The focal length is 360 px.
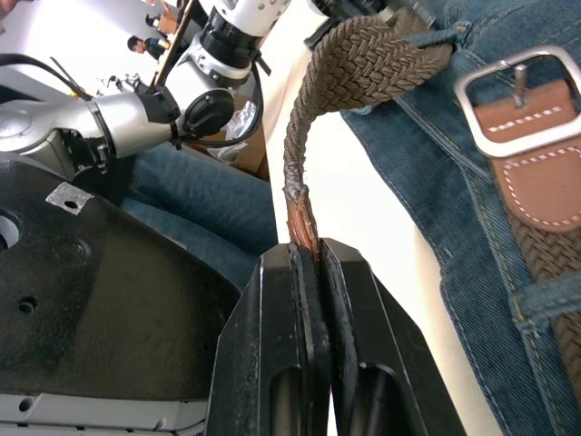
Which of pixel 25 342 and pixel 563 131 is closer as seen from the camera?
pixel 563 131

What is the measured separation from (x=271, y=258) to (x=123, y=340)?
191mm

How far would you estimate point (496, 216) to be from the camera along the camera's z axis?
14.4cm

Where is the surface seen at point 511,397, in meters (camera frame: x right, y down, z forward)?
(0.076, 0.063, 0.123)

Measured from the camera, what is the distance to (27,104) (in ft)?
1.01

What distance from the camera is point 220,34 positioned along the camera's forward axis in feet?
1.07

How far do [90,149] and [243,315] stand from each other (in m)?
0.33

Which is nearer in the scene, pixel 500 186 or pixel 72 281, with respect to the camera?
pixel 500 186

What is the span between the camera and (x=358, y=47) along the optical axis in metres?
0.12

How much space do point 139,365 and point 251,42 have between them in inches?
11.30

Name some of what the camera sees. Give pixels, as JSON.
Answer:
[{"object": "silver metal buckle", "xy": [517, 97]}]

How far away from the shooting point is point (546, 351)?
114 millimetres

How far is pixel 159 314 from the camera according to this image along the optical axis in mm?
254

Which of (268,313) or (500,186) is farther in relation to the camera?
(500,186)

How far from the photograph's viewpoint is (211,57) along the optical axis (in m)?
0.34

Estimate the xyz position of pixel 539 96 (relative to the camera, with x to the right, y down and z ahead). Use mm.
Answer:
(94, -45, 134)

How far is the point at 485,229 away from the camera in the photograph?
14.6 centimetres
